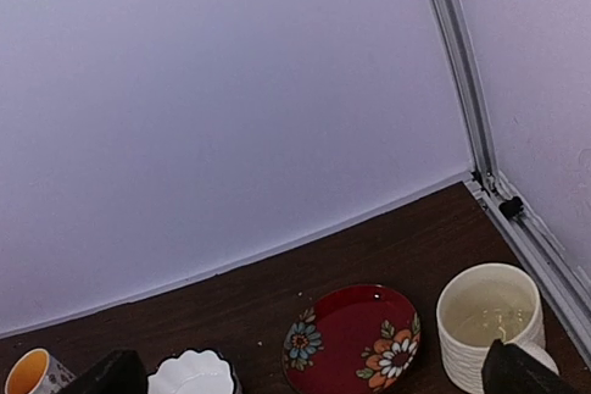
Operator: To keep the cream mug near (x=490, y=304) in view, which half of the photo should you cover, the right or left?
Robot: Left.
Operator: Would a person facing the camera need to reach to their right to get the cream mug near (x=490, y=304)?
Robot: No.
